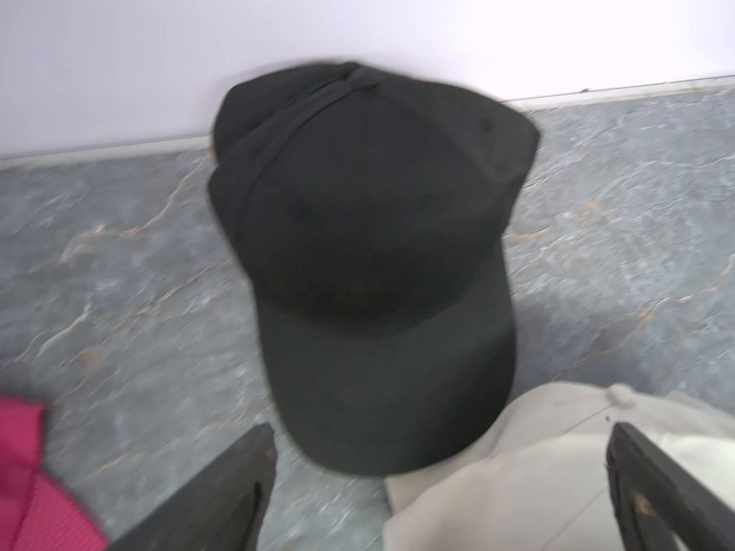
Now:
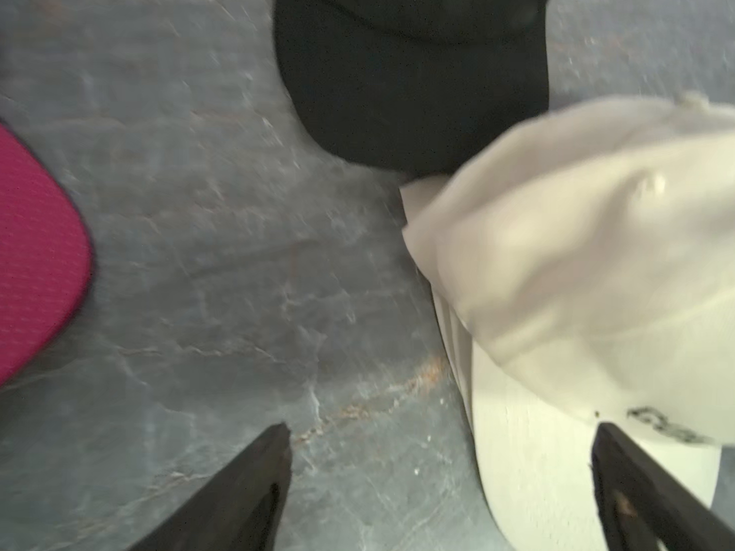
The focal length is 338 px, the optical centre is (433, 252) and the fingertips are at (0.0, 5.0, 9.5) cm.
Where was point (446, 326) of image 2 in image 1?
out of view
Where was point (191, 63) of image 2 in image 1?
[194, 375]
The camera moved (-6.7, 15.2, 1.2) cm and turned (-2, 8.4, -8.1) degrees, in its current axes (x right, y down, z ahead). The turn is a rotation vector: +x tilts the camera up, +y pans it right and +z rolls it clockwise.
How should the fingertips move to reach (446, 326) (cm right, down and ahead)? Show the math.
In image 1: out of view, so can't triangulate
Estimated depth ≈ 20.0 cm
Right of the camera ≈ 0.8 cm
Down from the camera ≈ 4.1 cm
Offset = (right, down, depth) - fingertips = (0.8, 4.1, 20.0) - (0.0, 5.0, 9.5) = (0.8, -0.9, 10.5) cm
Between the fingers? no
